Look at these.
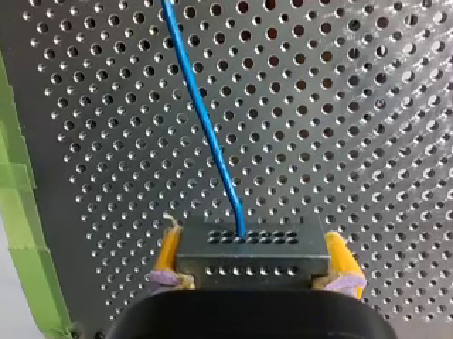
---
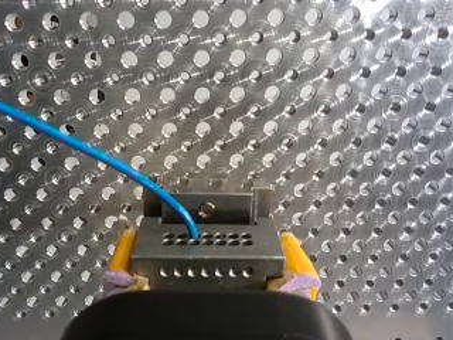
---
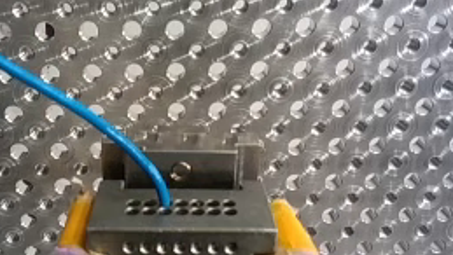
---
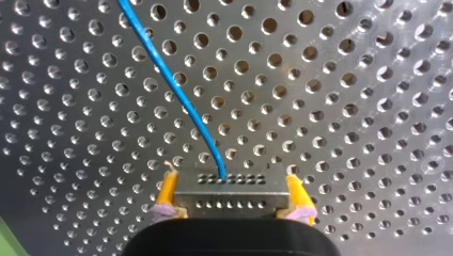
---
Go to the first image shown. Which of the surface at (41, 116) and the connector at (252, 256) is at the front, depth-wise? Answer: connector at (252, 256)
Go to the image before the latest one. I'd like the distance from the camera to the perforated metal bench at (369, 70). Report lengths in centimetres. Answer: 25.9
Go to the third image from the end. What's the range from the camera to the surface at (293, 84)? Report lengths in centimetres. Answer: 24.5
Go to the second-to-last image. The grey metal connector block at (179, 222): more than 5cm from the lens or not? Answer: Yes
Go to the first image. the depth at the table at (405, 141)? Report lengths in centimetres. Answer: 33.7
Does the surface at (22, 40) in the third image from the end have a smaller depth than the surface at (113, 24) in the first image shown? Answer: Yes
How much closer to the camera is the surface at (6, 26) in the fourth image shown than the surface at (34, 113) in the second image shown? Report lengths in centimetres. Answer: 4.4
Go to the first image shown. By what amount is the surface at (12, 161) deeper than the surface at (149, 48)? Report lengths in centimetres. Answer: 6.0
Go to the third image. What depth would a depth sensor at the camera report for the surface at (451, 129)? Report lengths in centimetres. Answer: 27.4
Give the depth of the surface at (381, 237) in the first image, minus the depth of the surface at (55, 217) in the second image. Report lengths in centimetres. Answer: 10.8
